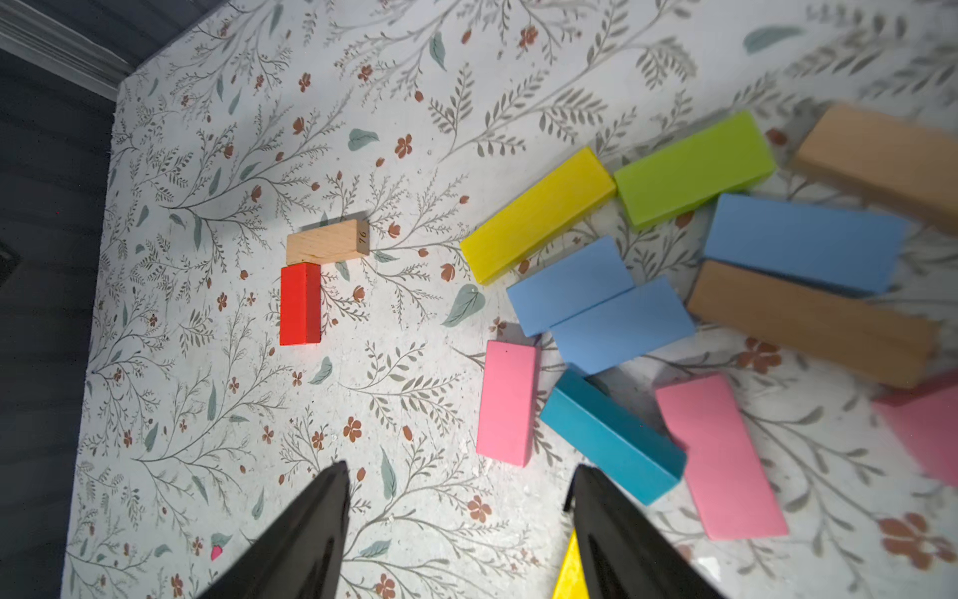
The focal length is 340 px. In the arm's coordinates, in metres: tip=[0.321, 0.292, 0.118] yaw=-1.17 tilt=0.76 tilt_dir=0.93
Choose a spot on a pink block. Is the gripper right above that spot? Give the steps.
Pink block: pixel (507, 403)
Spot straight below the gripper: (541, 427)
Offset right in the image ≈ -0.019 m
Offset up in the image ≈ 0.010 m
Image right, in the arm's axes = (cos(yaw), sin(yaw)) = (cos(-1.17), sin(-1.17)) = (0.390, -0.921)
Image up, in the arm's axes = (-sin(yaw), cos(yaw)) = (0.921, 0.390)
Move = offset right × image right + offset up × image up = -0.019 × (0.390, -0.921) + 0.010 × (0.921, 0.390) = (0.002, 0.021) m
Target = tip + move = (0.321, 0.292) + (0.002, 0.021) = (0.323, 0.313) m
Distance to move = √(0.002² + 0.021²) = 0.021 m
Lined up (within 0.02 m)? 0.021 ≥ 0.02, so no
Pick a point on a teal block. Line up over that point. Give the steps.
Teal block: pixel (611, 436)
Spot straight below the gripper: (541, 427)
Offset right in the image ≈ 0.034 m
Offset up in the image ≈ 0.002 m
Image right, in the arm's axes = (cos(yaw), sin(yaw)) = (cos(-1.17), sin(-1.17)) = (0.390, -0.921)
Image up, in the arm's axes = (-sin(yaw), cos(yaw)) = (0.921, 0.390)
Move = offset right × image right + offset up × image up = 0.034 × (0.390, -0.921) + 0.002 × (0.921, 0.390) = (0.015, -0.031) m
Target = tip + move = (0.321, 0.292) + (0.015, -0.031) = (0.336, 0.261) m
Distance to move = √(0.015² + (-0.031)²) = 0.034 m
Lined up before moving (within 0.02 m)? 0.034 ≥ 0.02, so no
